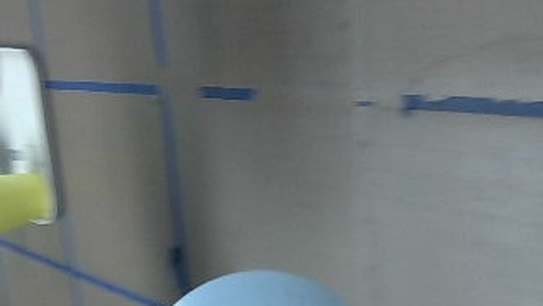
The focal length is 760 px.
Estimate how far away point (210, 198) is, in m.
0.718
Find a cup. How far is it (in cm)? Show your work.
Location: (10, 202)
Endpoints: (8, 175), (11, 228)
Span in pixels = √((11 - 8)² + (228 - 175)²) = 53 px
Real span ≈ 6.4 cm
Distance from the camera = focal length · real span / span in pixels = 760 · 6.4 / 53 = 91.8 cm
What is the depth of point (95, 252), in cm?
92.0
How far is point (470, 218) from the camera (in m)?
0.505
